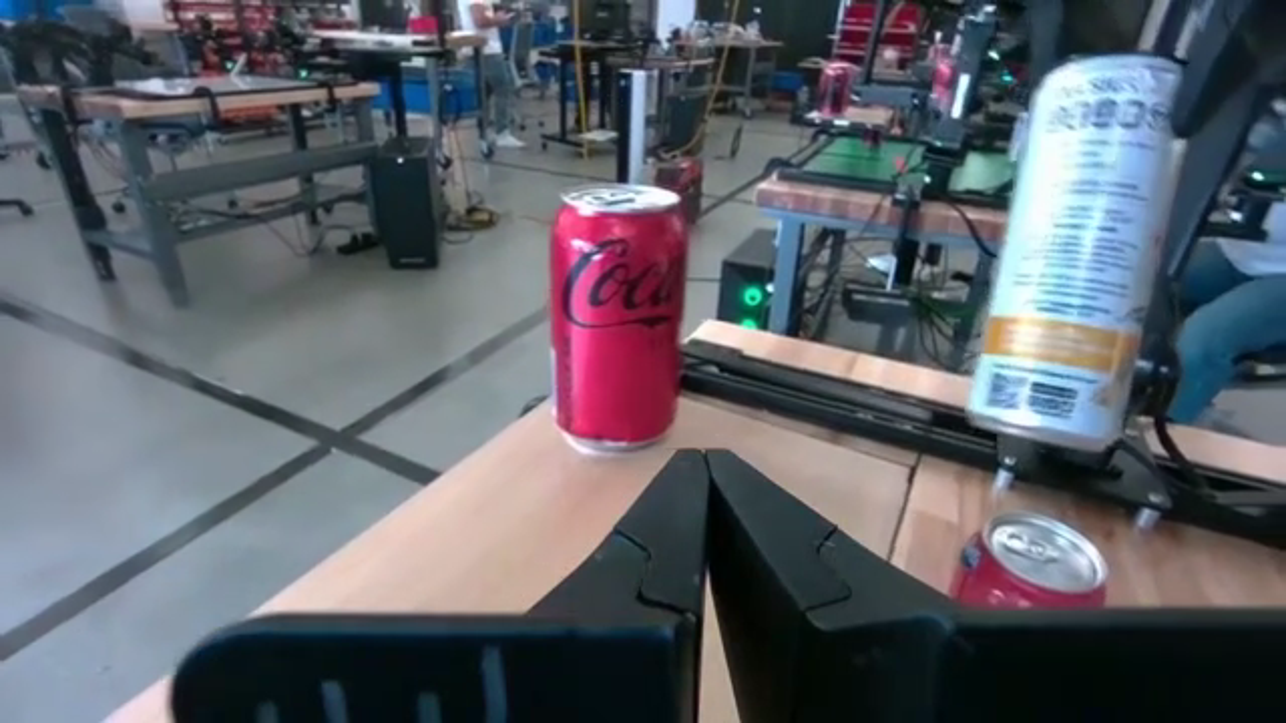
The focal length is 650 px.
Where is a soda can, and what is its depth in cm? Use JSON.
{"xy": [1096, 167], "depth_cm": 25.8}
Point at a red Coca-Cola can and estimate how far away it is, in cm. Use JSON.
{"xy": [617, 239], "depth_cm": 28.5}
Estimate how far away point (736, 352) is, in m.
0.727
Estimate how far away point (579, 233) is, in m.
0.287
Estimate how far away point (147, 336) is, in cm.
257.6
